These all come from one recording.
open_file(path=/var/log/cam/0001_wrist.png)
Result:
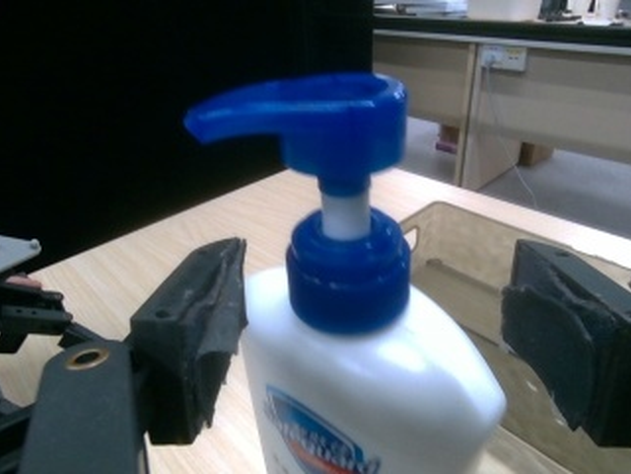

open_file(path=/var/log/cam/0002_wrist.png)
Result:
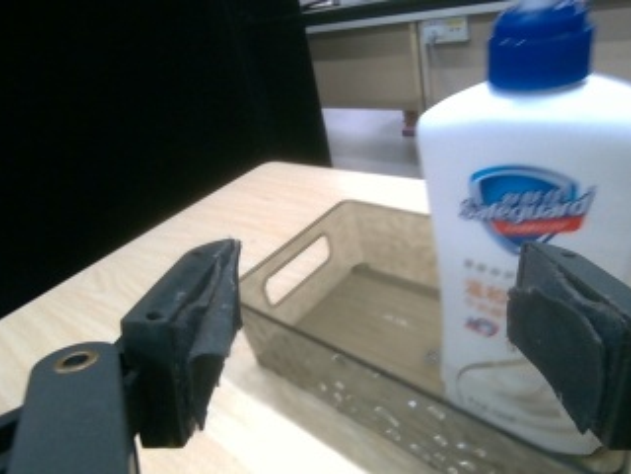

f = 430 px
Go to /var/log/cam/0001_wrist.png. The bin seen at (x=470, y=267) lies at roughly 464 millimeters from the camera.
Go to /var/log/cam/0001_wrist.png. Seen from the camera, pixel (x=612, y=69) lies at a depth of 1279 millimeters.
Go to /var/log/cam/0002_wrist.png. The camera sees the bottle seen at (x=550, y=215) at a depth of 166 millimeters.
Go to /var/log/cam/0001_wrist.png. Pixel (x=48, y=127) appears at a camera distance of 1105 millimeters.
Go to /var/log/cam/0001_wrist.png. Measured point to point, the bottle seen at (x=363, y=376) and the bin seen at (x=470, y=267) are 377 millimeters apart.
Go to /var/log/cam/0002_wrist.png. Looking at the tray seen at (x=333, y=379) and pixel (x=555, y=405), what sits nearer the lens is pixel (x=555, y=405).
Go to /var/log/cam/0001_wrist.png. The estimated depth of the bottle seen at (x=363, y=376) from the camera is 121 millimeters.
